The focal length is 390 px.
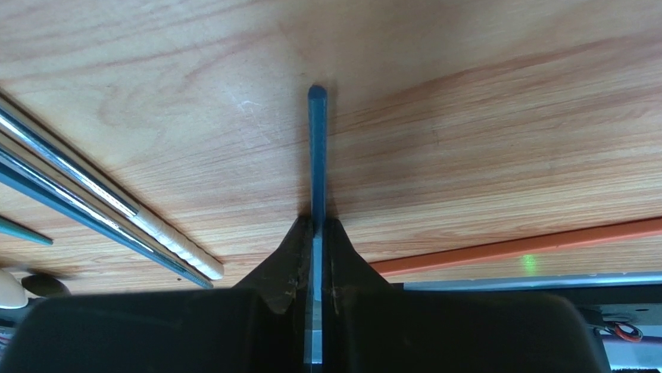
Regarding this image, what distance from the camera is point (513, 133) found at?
0.316 feet

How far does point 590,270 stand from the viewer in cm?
19.8

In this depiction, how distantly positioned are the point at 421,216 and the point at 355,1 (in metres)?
0.094

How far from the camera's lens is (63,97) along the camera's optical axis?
8.8 centimetres

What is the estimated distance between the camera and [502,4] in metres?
0.064

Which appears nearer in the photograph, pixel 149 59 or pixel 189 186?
pixel 149 59

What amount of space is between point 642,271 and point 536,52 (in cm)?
18.3

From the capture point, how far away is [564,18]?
0.066 m

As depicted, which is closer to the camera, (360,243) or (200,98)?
(200,98)

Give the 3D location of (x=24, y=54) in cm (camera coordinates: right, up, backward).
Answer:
(-6.3, 2.7, -7.6)

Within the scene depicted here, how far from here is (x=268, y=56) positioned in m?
0.075

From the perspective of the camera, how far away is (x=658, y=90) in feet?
0.268

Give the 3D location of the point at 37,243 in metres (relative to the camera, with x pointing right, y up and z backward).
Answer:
(-0.147, -0.028, -0.187)

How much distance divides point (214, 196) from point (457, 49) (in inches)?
3.66

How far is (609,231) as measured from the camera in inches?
5.70

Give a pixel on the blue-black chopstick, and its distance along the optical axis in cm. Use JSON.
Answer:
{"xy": [317, 159], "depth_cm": 10.4}

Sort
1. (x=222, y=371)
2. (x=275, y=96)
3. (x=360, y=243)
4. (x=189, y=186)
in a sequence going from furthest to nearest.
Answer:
1. (x=360, y=243)
2. (x=189, y=186)
3. (x=275, y=96)
4. (x=222, y=371)

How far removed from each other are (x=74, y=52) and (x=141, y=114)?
2.1 centimetres
